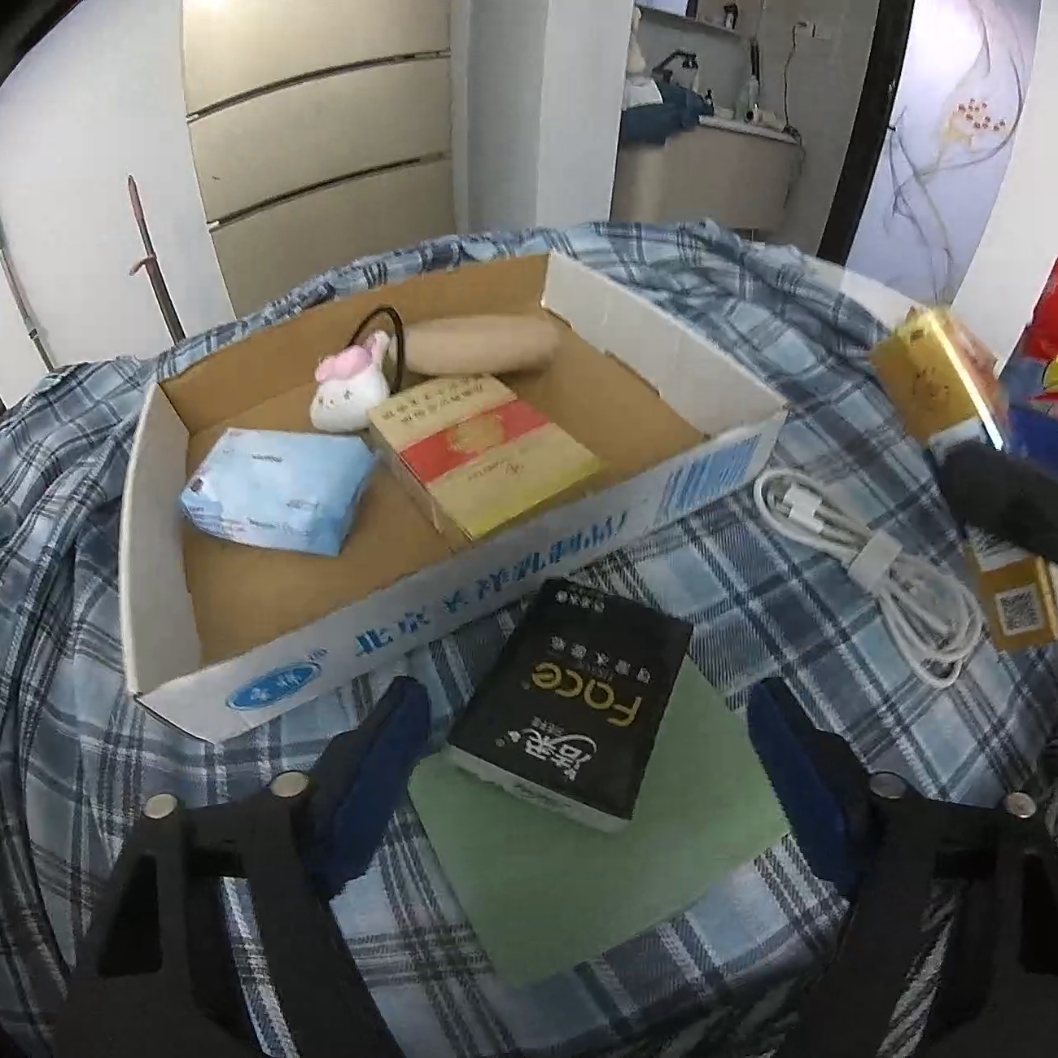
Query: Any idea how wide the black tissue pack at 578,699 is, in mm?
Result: 46mm
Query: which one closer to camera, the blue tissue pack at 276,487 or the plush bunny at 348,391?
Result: the blue tissue pack
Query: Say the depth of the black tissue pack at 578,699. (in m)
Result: 0.120m
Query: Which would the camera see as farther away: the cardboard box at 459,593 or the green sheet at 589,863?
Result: the cardboard box
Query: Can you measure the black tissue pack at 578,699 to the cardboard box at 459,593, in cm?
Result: 4.5cm
